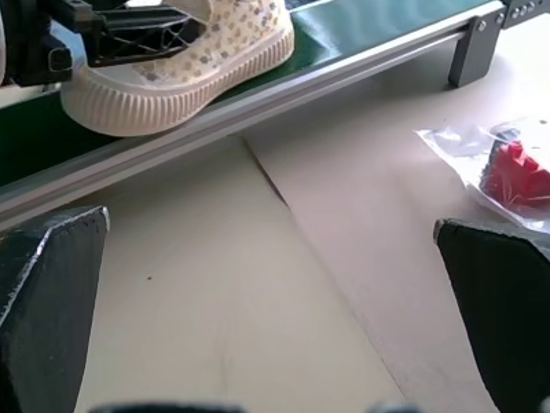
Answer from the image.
(1) Would you say the point at [32, 326] is behind the point at [288, 236], depth-wise, from the camera's view? Reply YES or NO.
Solution: NO.
(2) Would you say the point at [483, 314] is behind the point at [403, 236], depth-wise, from the camera's view? Reply YES or NO.
Solution: NO.
(3) Would you say the point at [275, 24] is behind the point at [351, 117], depth-wise, from the camera's view? Reply YES or NO.
Solution: NO.
(4) Depth estimate for the point at [490, 145], please. No need to be exact.
Solution: Maybe 15 inches.
(5) What is the direct line distance between the point at [32, 326] and the point at [288, 236]? No need to be exact.
Solution: Best guess: 11 inches.
